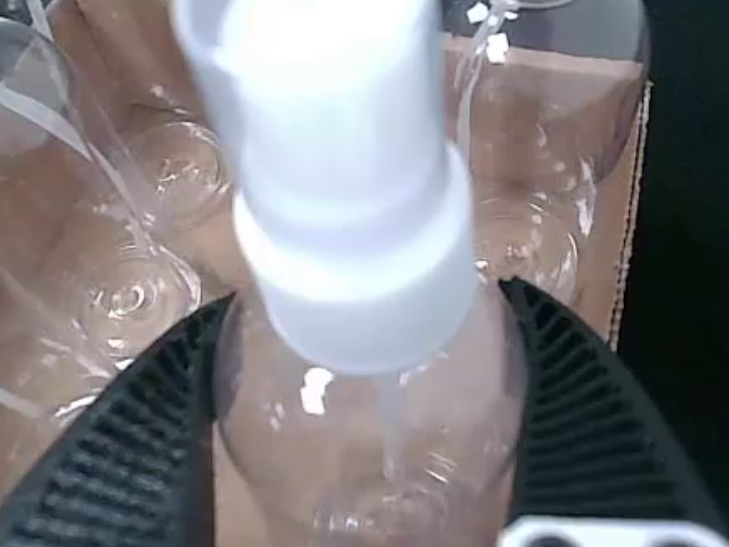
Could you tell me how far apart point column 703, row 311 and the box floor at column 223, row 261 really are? ~12.4 cm
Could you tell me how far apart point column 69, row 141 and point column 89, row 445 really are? ~6.3 cm
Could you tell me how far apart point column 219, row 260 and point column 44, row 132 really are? ~8.4 cm
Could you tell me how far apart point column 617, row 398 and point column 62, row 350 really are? ~15.1 cm
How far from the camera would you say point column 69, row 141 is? The camera is 13.7 cm from point column 69, row 141.
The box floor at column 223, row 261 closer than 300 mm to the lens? yes
